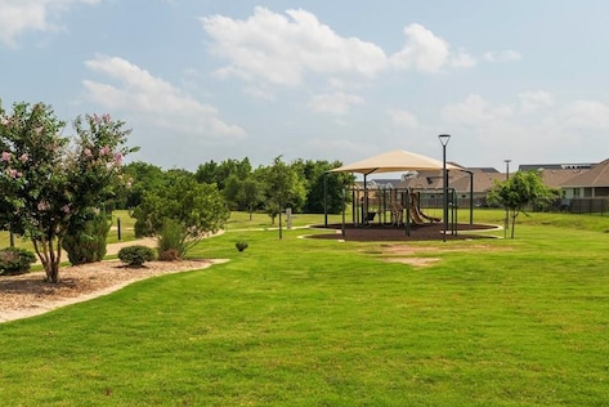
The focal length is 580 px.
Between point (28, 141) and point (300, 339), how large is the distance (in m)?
7.27

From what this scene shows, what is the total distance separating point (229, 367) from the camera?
6577 mm

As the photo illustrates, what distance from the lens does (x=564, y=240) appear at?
2583 centimetres

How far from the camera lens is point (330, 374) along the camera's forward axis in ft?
20.9

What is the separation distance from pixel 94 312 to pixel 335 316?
399 cm

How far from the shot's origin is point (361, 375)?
6.31 meters

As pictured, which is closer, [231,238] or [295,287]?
[295,287]

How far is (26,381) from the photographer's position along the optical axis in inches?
237

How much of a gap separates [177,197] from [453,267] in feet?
28.0

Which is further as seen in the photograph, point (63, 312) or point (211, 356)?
point (63, 312)

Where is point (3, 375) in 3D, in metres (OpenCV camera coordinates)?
(-3.34, 1.91, 6.22)

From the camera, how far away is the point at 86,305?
390 inches

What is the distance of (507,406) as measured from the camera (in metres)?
5.44

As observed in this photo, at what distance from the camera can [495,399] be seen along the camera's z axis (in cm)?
559

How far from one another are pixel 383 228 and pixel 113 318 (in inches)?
943

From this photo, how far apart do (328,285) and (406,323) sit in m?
4.15

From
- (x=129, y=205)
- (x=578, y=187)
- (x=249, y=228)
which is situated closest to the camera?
(x=249, y=228)

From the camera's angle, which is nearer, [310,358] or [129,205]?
[310,358]

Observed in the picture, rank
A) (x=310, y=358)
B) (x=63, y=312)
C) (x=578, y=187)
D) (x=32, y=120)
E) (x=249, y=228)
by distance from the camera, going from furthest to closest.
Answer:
(x=578, y=187), (x=249, y=228), (x=32, y=120), (x=63, y=312), (x=310, y=358)

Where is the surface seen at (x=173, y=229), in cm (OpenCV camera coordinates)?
(-394, 79, 1713)

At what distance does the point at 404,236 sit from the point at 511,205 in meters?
6.55

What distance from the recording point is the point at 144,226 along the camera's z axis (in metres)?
18.3

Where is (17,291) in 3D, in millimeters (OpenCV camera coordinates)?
(-5736, 1762, 11280)
